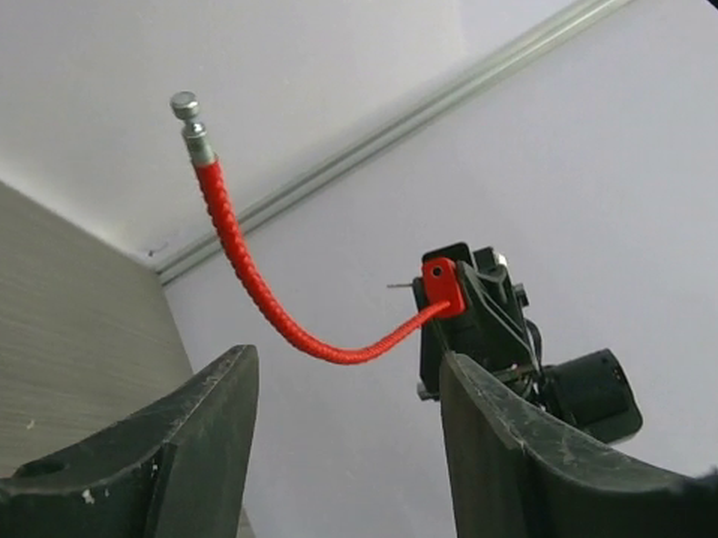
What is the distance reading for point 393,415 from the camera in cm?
78.2

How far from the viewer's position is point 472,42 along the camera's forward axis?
87.0 centimetres

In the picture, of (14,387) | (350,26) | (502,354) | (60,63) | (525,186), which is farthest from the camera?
(525,186)

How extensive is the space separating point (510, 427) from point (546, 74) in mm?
908

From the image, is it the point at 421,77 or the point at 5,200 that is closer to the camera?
the point at 5,200

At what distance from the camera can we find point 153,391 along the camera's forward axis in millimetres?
693

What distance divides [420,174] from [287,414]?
40.7 centimetres

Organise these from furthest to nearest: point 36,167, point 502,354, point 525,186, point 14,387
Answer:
point 525,186
point 36,167
point 14,387
point 502,354

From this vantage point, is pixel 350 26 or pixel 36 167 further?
pixel 350 26

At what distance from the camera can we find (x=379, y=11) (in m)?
0.749

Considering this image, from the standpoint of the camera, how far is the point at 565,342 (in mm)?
755

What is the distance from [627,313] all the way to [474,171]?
0.968 feet

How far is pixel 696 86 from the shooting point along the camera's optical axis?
0.830 metres

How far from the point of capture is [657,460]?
0.678 m

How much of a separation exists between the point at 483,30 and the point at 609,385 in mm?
608

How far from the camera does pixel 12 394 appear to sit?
0.477 m

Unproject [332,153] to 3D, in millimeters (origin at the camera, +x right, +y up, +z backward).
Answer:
(-42, 179, -923)

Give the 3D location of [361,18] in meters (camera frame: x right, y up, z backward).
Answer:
(0.004, 0.312, -0.746)

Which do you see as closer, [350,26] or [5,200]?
[5,200]

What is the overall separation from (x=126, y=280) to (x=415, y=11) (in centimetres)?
52.4

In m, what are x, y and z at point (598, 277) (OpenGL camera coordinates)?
(0.316, -0.012, -0.773)

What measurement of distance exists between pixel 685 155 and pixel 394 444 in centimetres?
55.3

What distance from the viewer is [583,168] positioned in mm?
833
